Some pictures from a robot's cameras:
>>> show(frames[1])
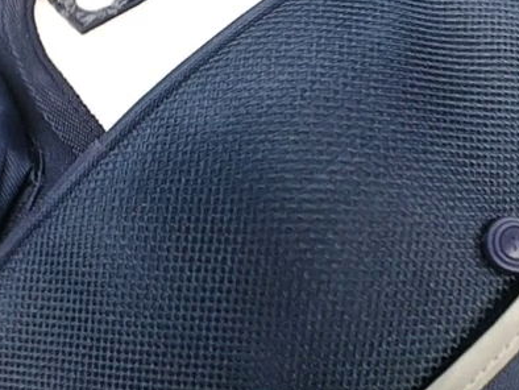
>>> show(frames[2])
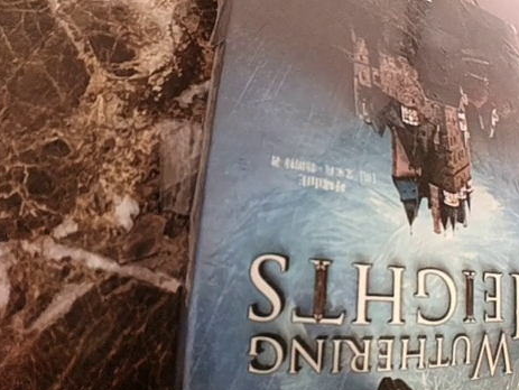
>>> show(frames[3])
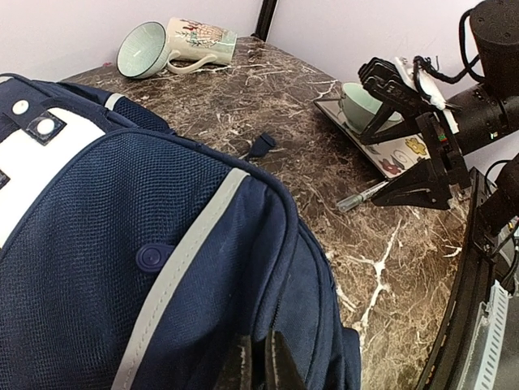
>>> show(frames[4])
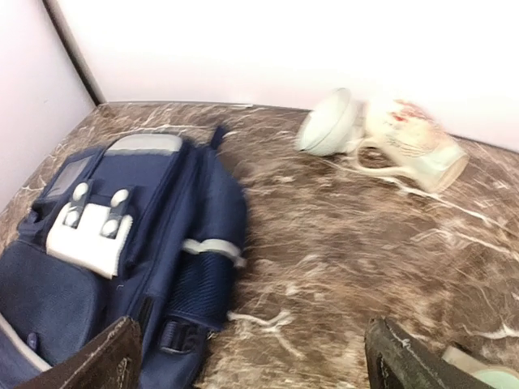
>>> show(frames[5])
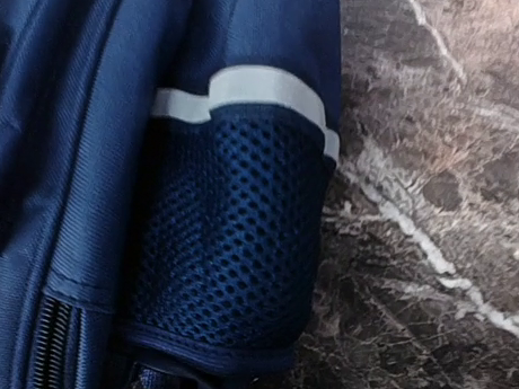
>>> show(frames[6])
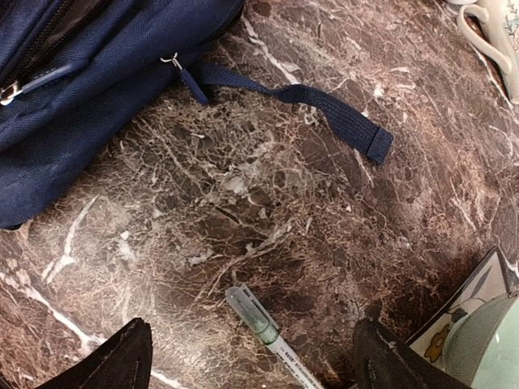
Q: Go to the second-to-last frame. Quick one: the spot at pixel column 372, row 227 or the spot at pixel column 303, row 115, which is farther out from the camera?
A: the spot at pixel column 372, row 227
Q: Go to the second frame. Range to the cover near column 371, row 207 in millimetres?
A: around 106mm
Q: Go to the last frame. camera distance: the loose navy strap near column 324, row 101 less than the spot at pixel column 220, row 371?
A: no
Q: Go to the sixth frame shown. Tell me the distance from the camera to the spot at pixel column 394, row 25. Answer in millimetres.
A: around 211mm
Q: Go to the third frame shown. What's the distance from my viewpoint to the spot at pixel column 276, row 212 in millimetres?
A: around 123mm
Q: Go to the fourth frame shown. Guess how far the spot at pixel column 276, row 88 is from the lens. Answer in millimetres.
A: around 519mm
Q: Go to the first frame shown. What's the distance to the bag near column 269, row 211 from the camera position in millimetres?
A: around 99mm
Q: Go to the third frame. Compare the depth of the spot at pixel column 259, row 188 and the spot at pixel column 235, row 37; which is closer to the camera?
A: the spot at pixel column 259, row 188
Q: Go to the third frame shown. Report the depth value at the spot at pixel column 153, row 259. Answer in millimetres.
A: around 118mm
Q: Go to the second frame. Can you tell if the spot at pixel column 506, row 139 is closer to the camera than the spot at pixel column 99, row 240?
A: no
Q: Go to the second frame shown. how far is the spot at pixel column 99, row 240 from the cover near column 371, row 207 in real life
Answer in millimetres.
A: around 76mm
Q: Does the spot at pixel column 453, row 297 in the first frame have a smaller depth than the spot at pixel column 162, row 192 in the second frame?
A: yes
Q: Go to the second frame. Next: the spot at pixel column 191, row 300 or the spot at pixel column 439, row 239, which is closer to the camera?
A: the spot at pixel column 191, row 300
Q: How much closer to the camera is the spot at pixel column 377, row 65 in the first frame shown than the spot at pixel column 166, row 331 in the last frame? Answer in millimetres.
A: 46mm
